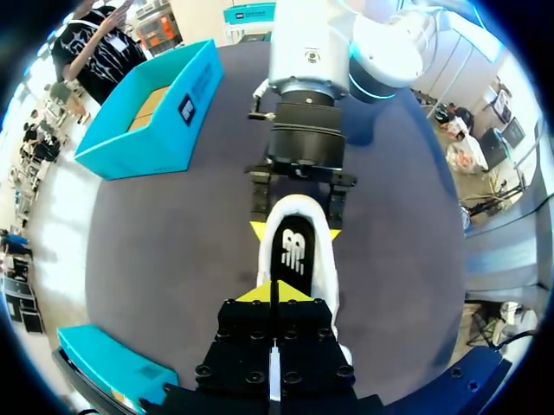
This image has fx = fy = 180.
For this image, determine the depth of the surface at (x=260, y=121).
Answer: Around 35.8 cm.
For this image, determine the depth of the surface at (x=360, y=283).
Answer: Around 25.8 cm.
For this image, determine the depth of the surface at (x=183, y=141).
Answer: Around 30.2 cm.
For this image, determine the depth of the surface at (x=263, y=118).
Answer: Around 19.9 cm.
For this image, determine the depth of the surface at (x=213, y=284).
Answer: Around 26.6 cm.
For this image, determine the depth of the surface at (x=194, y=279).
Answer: Around 26.9 cm.
